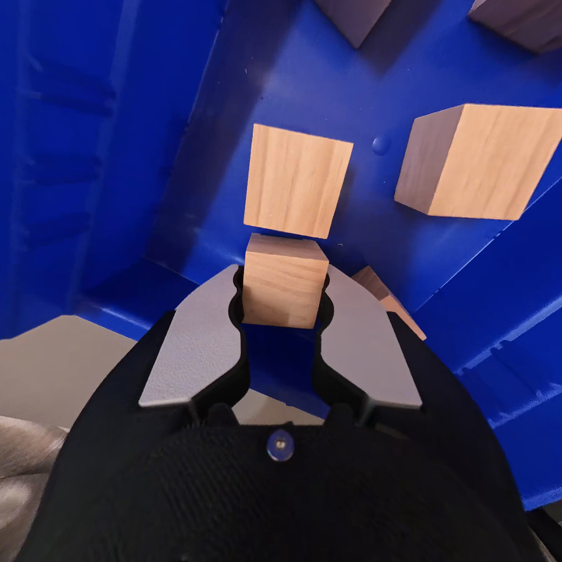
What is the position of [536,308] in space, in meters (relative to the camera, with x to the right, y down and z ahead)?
(0.121, 0.013, 0.112)

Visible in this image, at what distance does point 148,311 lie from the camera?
130mm

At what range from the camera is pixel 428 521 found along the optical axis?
4.0 cm

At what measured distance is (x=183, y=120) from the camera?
0.117m

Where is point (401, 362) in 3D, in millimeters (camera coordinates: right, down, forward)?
(37, 25, 72)

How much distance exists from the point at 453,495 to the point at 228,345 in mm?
63

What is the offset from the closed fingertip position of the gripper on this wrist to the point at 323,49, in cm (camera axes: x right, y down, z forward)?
(1.9, -9.7, -3.8)

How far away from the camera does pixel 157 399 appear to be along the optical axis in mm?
62

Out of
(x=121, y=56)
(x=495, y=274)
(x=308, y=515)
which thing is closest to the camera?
(x=308, y=515)

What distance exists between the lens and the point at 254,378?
14.1 centimetres

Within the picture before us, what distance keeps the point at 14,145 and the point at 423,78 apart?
156 millimetres

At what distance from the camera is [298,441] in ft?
0.166

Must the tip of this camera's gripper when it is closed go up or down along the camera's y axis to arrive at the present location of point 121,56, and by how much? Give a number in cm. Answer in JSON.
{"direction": "up", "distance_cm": 6.2}

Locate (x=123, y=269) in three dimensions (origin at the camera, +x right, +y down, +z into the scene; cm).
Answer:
(-9.4, -0.7, 14.1)

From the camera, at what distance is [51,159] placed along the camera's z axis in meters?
0.071

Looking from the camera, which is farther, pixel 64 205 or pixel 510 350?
pixel 510 350

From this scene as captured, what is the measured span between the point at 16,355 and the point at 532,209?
0.398m

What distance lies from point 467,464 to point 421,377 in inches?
0.82

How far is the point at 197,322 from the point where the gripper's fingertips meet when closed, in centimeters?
6.9

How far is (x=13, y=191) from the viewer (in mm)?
66

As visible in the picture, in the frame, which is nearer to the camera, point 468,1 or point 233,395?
point 233,395

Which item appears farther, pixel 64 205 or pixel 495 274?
pixel 495 274

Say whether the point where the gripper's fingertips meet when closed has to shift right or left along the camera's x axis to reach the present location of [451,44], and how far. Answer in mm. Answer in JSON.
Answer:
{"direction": "right", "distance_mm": 75}

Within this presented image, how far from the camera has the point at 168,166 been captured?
127mm

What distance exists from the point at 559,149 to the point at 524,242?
48 mm

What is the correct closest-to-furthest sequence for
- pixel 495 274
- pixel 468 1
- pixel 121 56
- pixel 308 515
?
1. pixel 308 515
2. pixel 121 56
3. pixel 468 1
4. pixel 495 274

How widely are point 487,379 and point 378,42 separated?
16.7 centimetres
